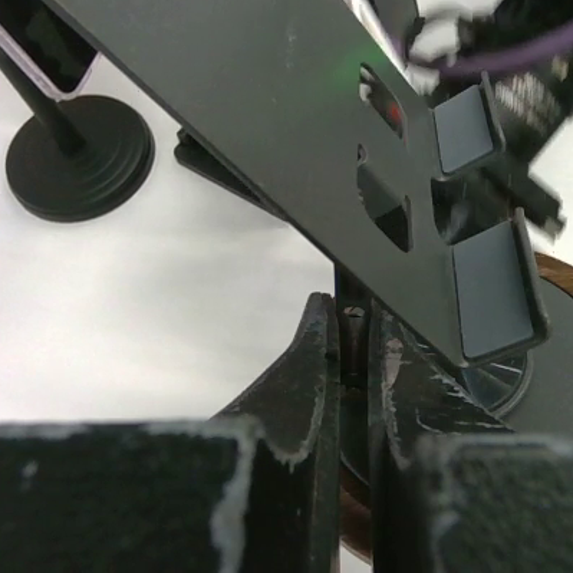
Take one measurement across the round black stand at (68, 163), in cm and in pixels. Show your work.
True span ≈ 11.0 cm
Opposite edges: (12, 189), (149, 128)
Span in pixels = √((149 − 12)² + (189 − 128)²) = 150 px
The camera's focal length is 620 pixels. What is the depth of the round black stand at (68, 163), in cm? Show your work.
Depth = focal length × true span / span in pixels = 620 × 11.0 / 150 = 45.5 cm
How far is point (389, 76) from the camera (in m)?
0.123
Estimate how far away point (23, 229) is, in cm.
46.1
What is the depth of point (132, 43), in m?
0.061
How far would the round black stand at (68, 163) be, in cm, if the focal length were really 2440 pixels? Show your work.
Depth = focal length × true span / span in pixels = 2440 × 11.0 / 150 = 178.9 cm
